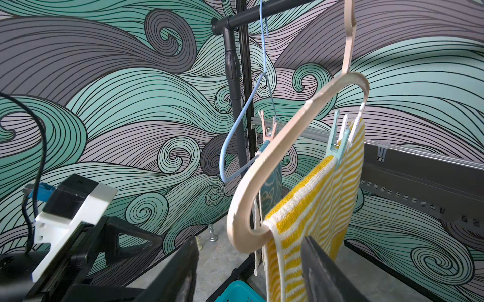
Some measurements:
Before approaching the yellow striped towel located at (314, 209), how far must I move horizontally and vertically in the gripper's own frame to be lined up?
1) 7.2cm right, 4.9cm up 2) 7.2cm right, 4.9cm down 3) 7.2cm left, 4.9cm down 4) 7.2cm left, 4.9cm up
2) 7.2cm right, 4.9cm down
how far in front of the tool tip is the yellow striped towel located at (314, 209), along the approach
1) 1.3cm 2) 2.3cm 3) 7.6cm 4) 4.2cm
3) 7.6cm
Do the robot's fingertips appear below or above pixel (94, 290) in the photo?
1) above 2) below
1) above
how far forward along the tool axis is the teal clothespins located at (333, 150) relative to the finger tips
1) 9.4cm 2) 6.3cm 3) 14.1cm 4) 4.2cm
3) 14.1cm
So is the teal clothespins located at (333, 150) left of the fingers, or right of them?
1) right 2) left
1) right
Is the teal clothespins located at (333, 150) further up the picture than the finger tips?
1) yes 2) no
1) yes
